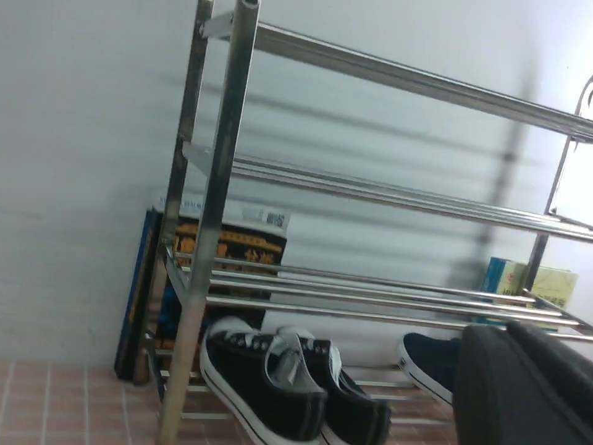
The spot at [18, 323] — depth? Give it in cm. 78.9 cm
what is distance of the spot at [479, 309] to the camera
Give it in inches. 34.0 in
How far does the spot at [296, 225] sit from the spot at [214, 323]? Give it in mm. 210 mm
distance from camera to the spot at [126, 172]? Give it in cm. 77.3 cm
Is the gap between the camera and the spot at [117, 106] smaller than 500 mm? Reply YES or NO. NO
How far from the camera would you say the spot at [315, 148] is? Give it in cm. 85.4 cm
